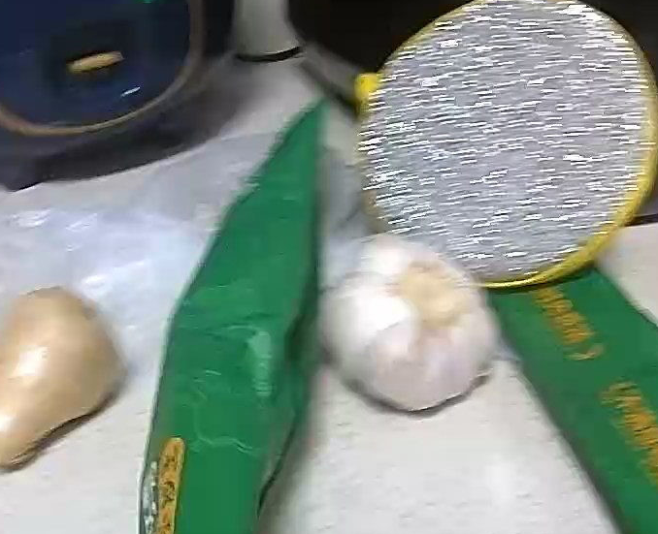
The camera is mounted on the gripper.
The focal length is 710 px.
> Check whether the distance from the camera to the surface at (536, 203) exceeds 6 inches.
Yes.
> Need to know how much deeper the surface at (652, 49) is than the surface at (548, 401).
About 2.3 inches.
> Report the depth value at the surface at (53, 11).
About 11.2 inches.
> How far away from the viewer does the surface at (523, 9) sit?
About 9.2 inches.
